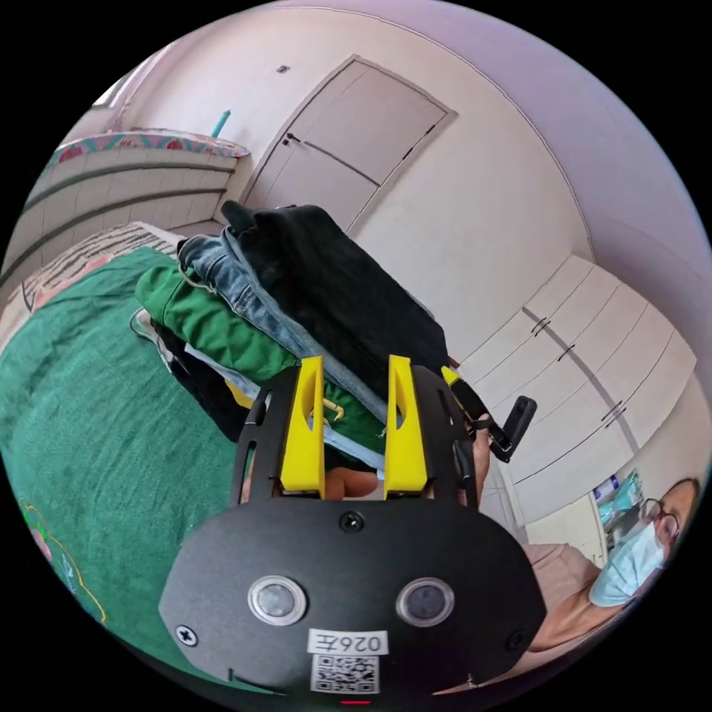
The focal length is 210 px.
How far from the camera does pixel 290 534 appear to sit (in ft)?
0.140

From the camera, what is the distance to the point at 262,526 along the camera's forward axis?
0.043 m

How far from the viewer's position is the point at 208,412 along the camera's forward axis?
402 millimetres

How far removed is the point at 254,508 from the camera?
0.048 metres

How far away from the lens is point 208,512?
0.280 metres

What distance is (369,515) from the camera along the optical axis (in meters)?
0.048

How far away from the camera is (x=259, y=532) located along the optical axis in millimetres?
42
